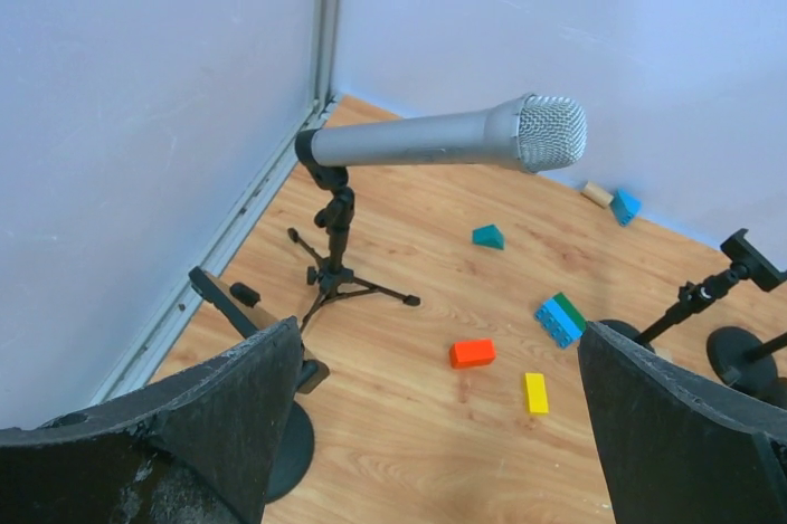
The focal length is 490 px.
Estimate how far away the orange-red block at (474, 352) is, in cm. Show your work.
Actual size ≈ 5.4 cm
Edge pixels: (451, 356), (494, 350)
Apparent size = √((494 - 451)² + (356 - 350)²) = 43 px
Distance = focal length × actual size / apparent size = 490 × 5.4 / 43 = 61.5 cm
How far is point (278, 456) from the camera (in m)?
0.481
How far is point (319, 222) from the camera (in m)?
0.477
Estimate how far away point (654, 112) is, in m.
0.703
